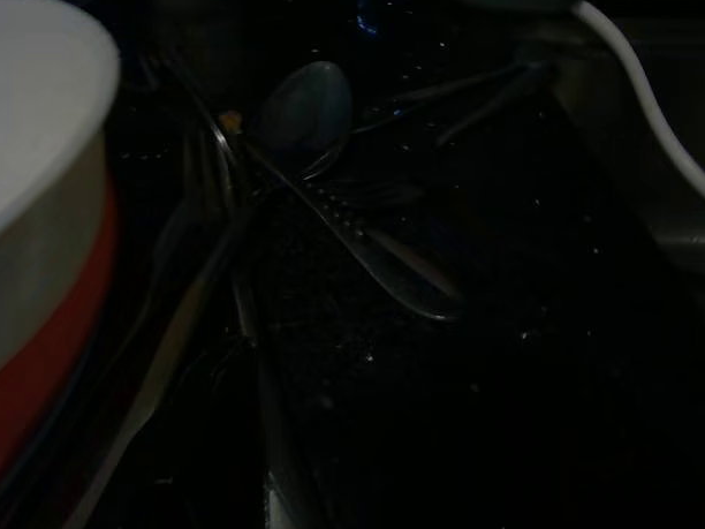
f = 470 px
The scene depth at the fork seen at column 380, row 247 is 0.13 metres.
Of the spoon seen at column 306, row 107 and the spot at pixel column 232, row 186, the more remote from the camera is the spoon seen at column 306, row 107.
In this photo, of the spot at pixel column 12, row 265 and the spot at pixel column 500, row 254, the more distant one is the spot at pixel column 500, row 254.
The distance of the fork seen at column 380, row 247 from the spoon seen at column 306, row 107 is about 0.07 metres.
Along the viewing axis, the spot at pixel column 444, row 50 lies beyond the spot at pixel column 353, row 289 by 0.14 metres.
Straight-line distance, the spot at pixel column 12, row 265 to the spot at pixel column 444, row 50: 0.24 metres.
